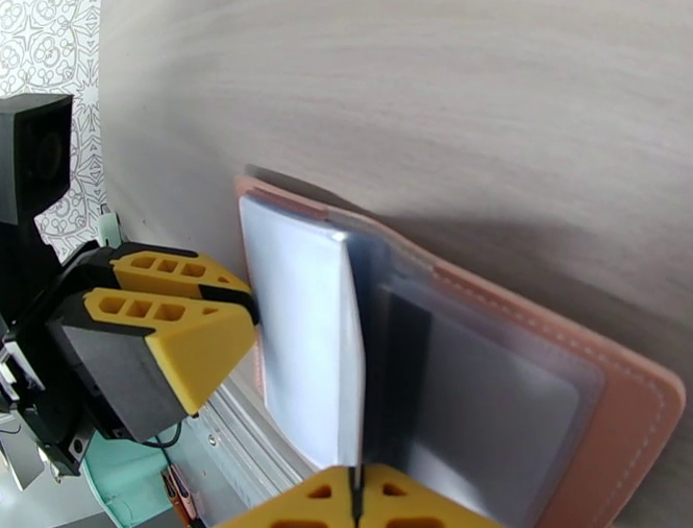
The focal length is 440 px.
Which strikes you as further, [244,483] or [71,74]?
[71,74]

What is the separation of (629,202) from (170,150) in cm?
24.2

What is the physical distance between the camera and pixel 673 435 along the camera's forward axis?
59mm

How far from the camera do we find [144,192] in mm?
315

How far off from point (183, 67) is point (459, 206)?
0.176 meters

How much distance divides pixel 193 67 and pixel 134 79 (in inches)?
5.60

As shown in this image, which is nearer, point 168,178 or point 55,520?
point 168,178

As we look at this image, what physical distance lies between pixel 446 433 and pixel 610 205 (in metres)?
0.064

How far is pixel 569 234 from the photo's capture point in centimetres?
7.2

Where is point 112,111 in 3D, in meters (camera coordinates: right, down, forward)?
(-0.248, -0.160, 0.388)

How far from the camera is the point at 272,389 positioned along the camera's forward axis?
0.172 meters

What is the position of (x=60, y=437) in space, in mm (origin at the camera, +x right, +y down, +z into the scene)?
(-111, 66, 130)

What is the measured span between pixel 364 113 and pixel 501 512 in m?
0.104

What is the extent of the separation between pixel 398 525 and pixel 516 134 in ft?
0.247

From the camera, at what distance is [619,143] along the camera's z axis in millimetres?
59

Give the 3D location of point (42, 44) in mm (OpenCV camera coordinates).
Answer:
(-443, -315, 440)

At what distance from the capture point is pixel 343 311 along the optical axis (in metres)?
0.113

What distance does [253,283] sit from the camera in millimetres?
164

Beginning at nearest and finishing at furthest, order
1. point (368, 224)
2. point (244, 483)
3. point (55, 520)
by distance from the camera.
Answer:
point (368, 224) → point (244, 483) → point (55, 520)

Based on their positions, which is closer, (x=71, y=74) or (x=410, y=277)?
(x=410, y=277)

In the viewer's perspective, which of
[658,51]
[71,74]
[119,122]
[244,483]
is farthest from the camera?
[71,74]

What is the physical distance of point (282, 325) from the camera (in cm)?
14.7

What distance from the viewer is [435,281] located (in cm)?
9.5
